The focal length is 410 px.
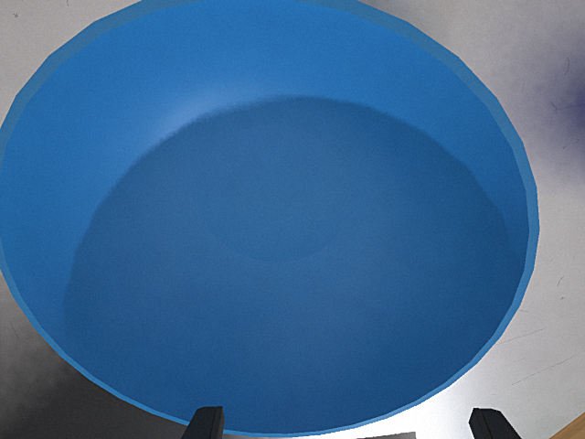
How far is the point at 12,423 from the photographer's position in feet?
0.955

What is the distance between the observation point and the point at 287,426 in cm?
18.4

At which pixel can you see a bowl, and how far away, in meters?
(264,212), 0.193 meters

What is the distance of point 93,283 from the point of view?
0.568 ft

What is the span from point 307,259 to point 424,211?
6.3 cm

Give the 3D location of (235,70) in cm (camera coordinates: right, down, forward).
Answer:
(-2.1, -5.4, 14.9)

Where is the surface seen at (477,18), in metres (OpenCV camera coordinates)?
(0.069, -0.074, 0.153)

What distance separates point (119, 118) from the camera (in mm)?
149

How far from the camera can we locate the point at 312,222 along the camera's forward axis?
0.641 feet

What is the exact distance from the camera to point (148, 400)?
0.176m

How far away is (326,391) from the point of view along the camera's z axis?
19.1 cm

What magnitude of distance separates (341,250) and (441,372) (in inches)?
2.72

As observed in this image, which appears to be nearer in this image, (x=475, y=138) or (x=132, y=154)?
(x=475, y=138)

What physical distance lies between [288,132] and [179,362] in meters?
0.117

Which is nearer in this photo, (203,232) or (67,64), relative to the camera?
(67,64)

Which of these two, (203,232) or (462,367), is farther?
(203,232)

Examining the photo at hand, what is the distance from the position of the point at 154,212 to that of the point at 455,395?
8.57 inches

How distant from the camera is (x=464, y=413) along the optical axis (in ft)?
0.897
